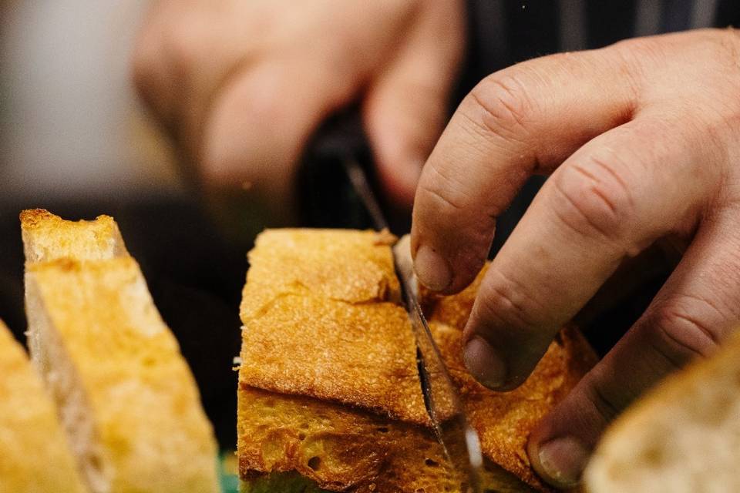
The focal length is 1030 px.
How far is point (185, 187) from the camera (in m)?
0.385
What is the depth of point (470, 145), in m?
0.306
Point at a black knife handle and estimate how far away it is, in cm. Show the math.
Location: (332, 174)
Endpoints: (327, 226), (344, 109)
Span in the image = sqrt((344 - 327)**2 + (226 - 109)**2) = 118 px
Physical span ~ 5.0 cm
Depth = focal length * physical span / span in the image = 1030 * 5.0 / 118 = 43.6 cm
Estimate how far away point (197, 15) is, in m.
0.406
